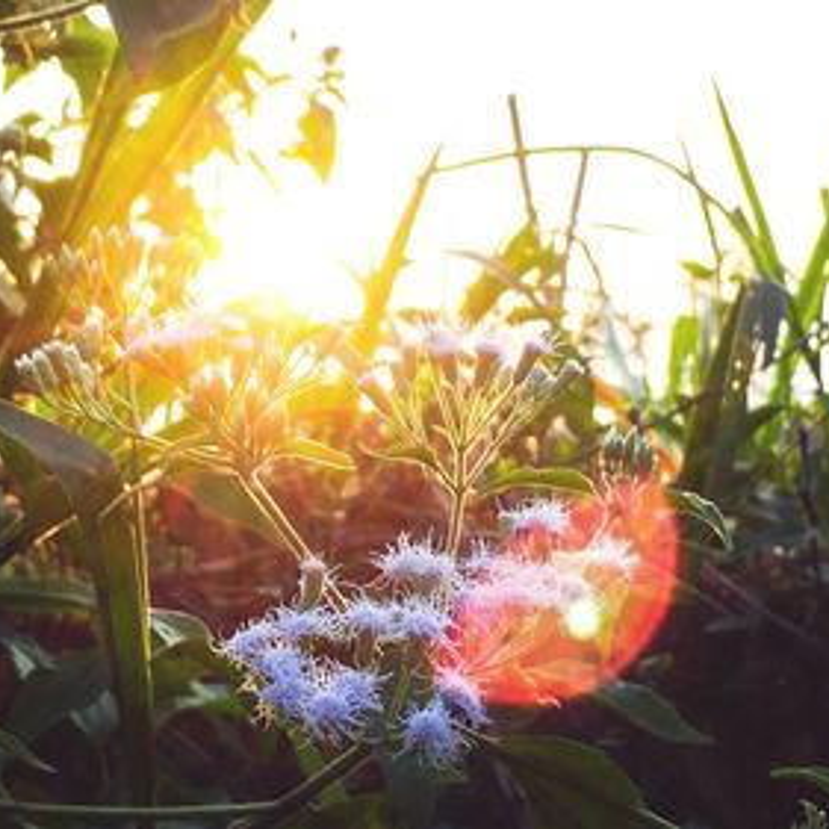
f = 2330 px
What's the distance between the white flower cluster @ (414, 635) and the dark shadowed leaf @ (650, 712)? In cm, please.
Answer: I get 8.8 cm.
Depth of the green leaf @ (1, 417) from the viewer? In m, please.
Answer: Roughly 0.475 m.
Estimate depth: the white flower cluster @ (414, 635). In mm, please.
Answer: 439 mm from the camera.
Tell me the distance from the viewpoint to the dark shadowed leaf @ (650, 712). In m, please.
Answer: Somewhere near 0.507 m.
